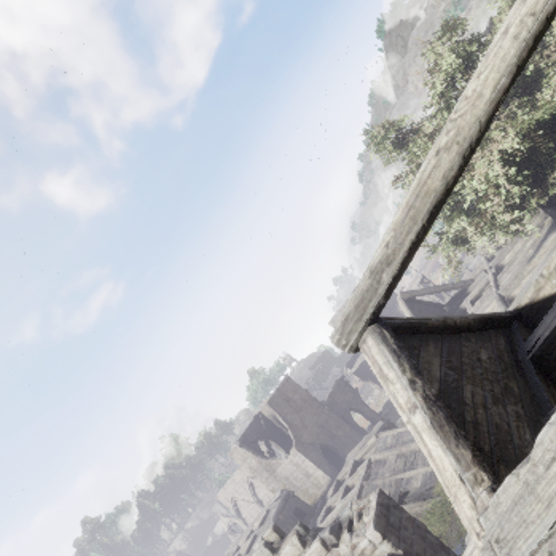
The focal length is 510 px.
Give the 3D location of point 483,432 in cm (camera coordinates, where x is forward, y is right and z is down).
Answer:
(550, 224, 162)

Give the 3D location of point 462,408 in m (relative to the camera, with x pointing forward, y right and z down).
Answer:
(5.77, 2.12, 1.43)

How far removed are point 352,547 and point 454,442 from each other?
8.92 m

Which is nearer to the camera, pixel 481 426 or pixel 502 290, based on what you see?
pixel 481 426

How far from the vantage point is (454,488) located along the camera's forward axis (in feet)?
14.8

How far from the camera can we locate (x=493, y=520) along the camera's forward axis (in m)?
3.94

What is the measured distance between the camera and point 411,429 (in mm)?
5261

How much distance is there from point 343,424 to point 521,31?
1821 inches

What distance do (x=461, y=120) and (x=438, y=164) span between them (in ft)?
1.81

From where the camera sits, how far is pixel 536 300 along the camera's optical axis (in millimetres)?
9904

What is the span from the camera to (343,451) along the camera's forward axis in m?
46.0

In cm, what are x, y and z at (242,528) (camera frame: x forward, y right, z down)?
(5828, -311, 2586)

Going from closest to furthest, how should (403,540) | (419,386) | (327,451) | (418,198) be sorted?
1. (419,386)
2. (418,198)
3. (403,540)
4. (327,451)

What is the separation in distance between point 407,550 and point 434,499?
592 inches

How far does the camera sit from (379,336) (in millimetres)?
6299

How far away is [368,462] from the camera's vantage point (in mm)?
31421

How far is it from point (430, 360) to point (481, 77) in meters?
3.52

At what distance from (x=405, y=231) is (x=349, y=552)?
9.40 m

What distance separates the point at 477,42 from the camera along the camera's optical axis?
54.3ft

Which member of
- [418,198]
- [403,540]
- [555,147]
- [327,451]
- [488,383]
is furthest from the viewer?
[327,451]

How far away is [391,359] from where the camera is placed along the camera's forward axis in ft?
19.4

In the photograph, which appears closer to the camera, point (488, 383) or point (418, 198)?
point (418, 198)

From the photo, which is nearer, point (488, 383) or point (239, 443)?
point (488, 383)
